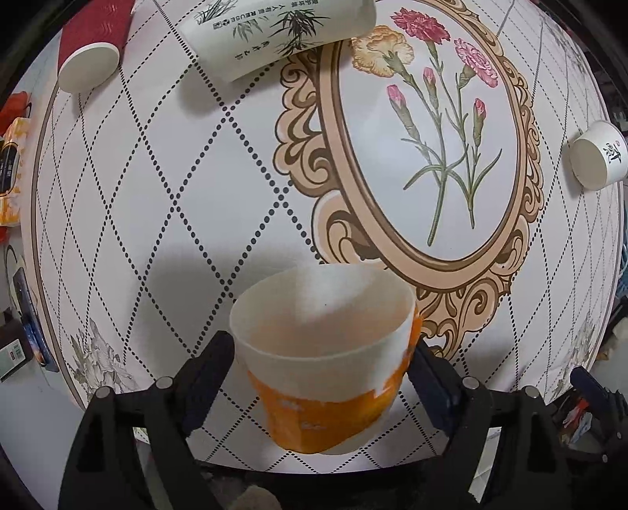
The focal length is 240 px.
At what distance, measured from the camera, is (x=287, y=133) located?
0.12 m

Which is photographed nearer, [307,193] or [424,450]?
[307,193]

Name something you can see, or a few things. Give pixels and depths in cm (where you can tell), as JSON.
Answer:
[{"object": "white bamboo-print cup", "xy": [274, 35]}, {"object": "table", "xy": [220, 188], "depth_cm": 12.7}, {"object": "red cup", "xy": [94, 42]}, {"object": "orange band", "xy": [320, 421]}]

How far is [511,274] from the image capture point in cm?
14.1

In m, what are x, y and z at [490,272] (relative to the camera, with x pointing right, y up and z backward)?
(0.126, -0.004, -0.140)

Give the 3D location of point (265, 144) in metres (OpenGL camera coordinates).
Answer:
(-0.029, 0.070, -0.123)

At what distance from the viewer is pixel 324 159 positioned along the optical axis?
0.410 feet

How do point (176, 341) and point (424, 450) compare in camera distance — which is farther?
point (424, 450)

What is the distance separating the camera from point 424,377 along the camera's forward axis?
81 mm

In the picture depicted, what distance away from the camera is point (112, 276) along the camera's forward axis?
0.14 metres

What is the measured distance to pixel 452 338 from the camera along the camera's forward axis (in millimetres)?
150

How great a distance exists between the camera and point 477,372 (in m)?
0.16

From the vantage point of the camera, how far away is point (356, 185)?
128 mm

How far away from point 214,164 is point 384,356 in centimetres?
13.2

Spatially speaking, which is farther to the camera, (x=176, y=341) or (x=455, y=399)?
(x=176, y=341)

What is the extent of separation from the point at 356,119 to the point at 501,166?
112 mm

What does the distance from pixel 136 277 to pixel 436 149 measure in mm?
220

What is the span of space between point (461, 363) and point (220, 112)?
0.816 feet
